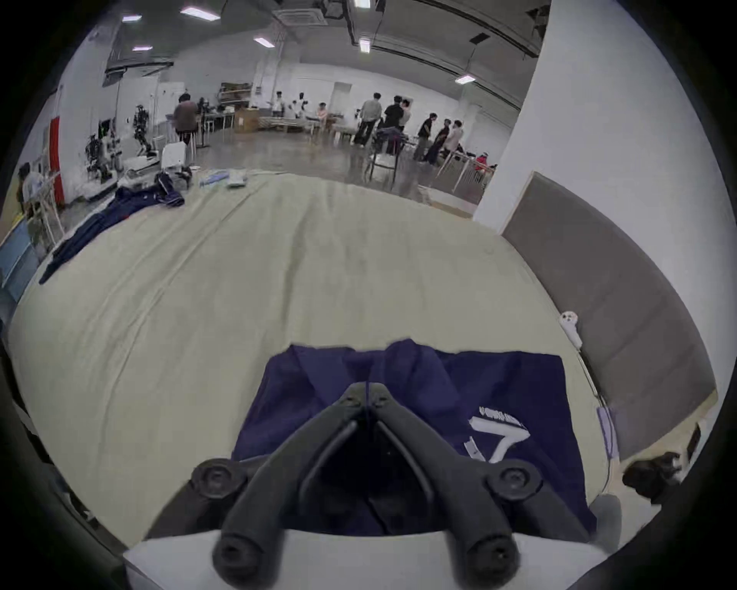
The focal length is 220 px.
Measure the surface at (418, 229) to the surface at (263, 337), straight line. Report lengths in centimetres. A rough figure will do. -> Around 57 centimetres
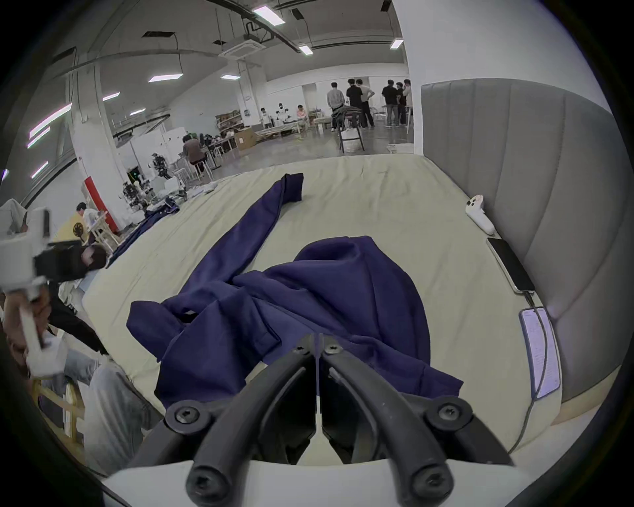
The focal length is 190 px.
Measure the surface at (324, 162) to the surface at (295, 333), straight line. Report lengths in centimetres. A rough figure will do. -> Around 85 centimetres
